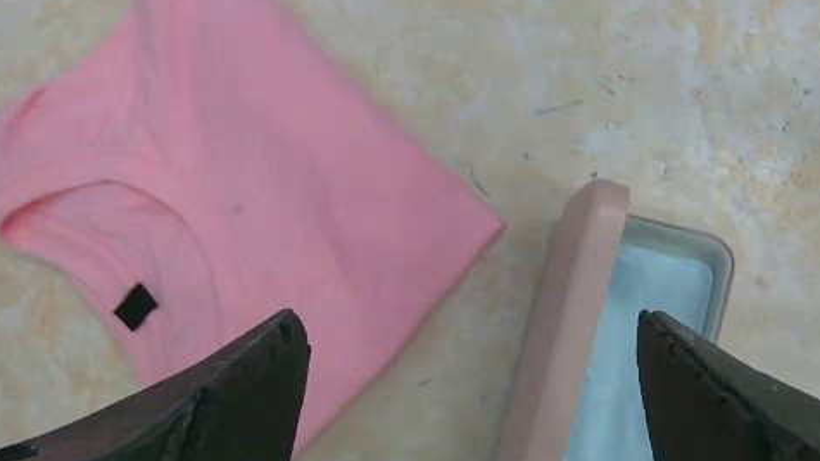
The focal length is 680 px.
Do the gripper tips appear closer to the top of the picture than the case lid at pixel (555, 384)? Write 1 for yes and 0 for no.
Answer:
1
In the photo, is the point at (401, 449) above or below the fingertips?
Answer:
below
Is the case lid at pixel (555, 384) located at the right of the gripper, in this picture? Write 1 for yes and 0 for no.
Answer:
1
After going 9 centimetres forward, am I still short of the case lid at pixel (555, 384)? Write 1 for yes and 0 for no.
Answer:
0
